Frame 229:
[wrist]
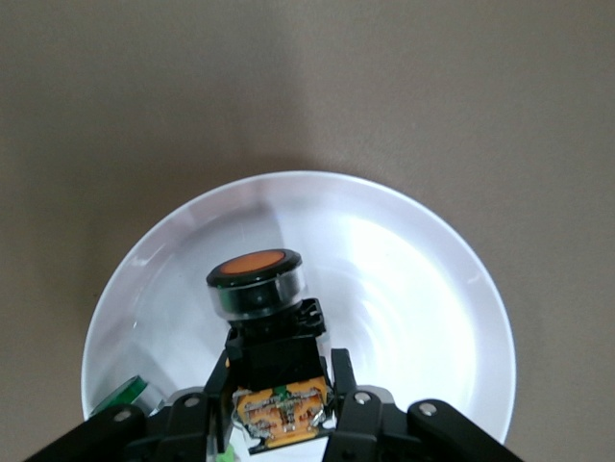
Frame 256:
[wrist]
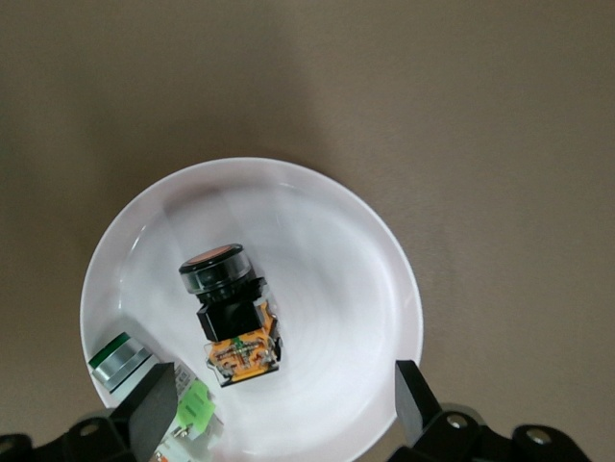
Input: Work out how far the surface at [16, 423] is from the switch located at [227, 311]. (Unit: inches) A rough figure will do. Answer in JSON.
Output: {"value_in": 7}
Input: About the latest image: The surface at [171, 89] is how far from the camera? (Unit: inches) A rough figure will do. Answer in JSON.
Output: {"value_in": 8}
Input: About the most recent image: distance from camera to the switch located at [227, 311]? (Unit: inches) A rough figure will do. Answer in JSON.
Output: {"value_in": 7}
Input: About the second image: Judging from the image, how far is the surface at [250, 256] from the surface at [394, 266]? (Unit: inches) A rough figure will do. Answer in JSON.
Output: {"value_in": 3}
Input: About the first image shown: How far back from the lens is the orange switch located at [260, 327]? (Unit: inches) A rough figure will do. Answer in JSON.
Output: {"value_in": 5}
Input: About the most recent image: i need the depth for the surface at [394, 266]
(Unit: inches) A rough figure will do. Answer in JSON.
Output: {"value_in": 8}
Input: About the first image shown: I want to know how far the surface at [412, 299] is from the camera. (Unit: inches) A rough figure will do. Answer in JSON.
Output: {"value_in": 7}
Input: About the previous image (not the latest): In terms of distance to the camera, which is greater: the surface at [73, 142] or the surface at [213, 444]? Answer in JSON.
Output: {"value": "surface at [73, 142]"}
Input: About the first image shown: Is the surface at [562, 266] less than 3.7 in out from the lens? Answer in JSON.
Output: {"value": false}
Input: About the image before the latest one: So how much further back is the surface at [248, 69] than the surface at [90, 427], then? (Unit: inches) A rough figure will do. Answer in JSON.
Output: {"value_in": 2}
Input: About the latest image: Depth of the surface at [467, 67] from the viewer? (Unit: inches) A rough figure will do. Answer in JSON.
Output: {"value_in": 8}
